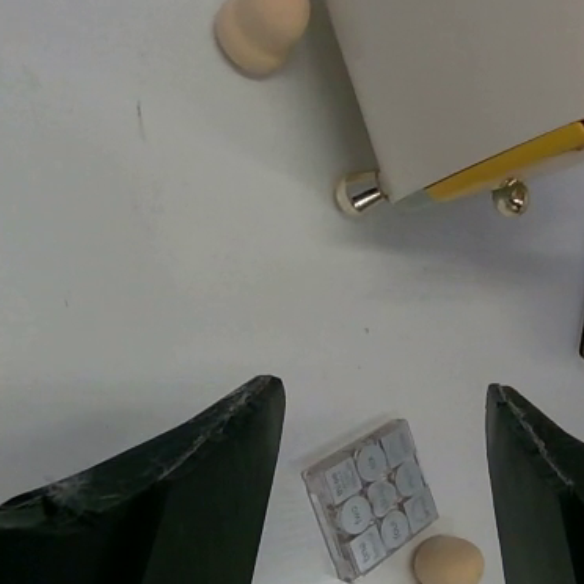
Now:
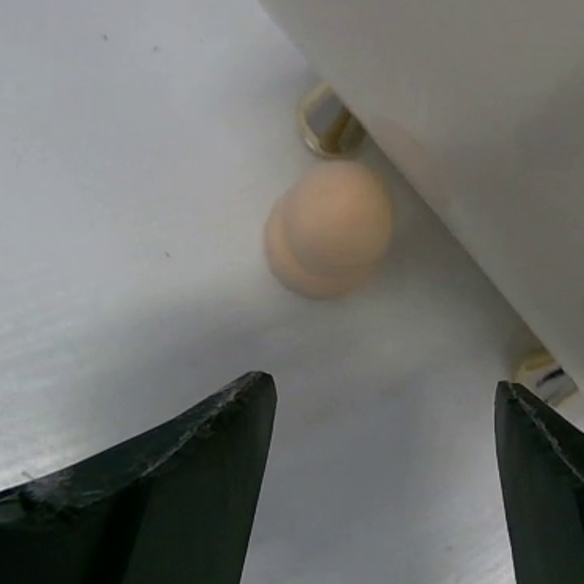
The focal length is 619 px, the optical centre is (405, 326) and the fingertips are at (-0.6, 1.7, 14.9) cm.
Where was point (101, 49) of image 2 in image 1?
out of view
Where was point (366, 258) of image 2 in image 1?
[288, 39]
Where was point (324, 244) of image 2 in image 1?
[261, 23]
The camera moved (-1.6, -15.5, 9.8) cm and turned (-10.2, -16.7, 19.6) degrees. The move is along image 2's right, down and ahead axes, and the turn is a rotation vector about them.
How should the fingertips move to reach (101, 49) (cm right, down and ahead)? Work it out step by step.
Match in image 1: out of view, so can't triangulate
Estimated depth ~ 20.3 cm
Right of the camera ~ -10.1 cm
Down from the camera ~ -9.2 cm
Offset = (right, down, depth) - fingertips = (-10.1, -9.2, 20.3) - (-0.6, 1.7, 14.9) = (-9.5, -10.9, 5.4) cm
If I closed now, would that point be between the fingertips? no
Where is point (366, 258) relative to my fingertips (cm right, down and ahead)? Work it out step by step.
Match in image 1: (288, 39)
Lens distortion: small
Corrected for the turn = (288, 39) rotated by (10.2, 16.7, -19.6) degrees = (350, -62)
Disparity in y = -62 - 258 = -320 px
Pixels from centre = -62 - 326 = -388 px
Depth = (focal length * move down - pixels from centre * move ahead) / disparity = (619 * (-15.5) - (-388) * 9.8) / (-320) = (-9594.5 - (-3802.4)) / (-320) = -5792.1 / (-320) = 18.1 cm
Right of the camera = (x - centre x) * depth / focal length = (366 - 405) * 18.1 / 619 = -1.1 cm
Down from the camera = (y - centre y) * depth / focal length = (258 - 326) * 18.1 / 619 = -2.0 cm
Offset = (right, down, depth) - fingertips = (-1.1, -2.0, 18.1) - (-0.6, 1.7, 14.9) = (-0.5, -3.7, 3.2) cm
If I closed now, would that point be between the fingertips? no
